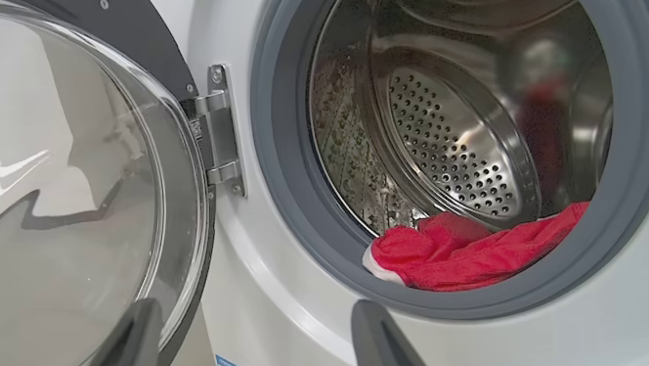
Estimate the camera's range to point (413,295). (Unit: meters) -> 0.458 meters
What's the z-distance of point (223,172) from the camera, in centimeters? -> 53.5 centimeters
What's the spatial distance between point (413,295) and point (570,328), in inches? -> 5.0 inches
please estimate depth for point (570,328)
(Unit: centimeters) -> 38.5 centimeters
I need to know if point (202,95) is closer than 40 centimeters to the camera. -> nope
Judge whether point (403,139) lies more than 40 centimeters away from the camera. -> yep
